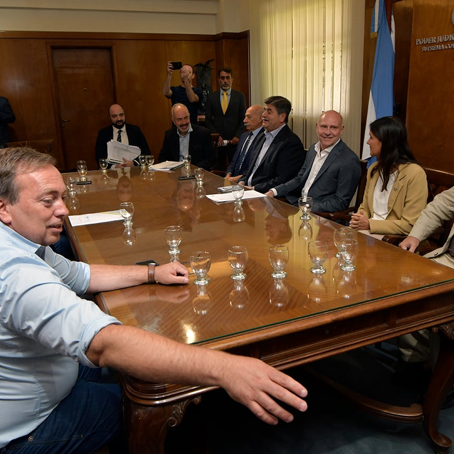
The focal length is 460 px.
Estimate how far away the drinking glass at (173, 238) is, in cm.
189.8
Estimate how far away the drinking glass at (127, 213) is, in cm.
237.1
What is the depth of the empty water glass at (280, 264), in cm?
163.3
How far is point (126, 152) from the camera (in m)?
4.69
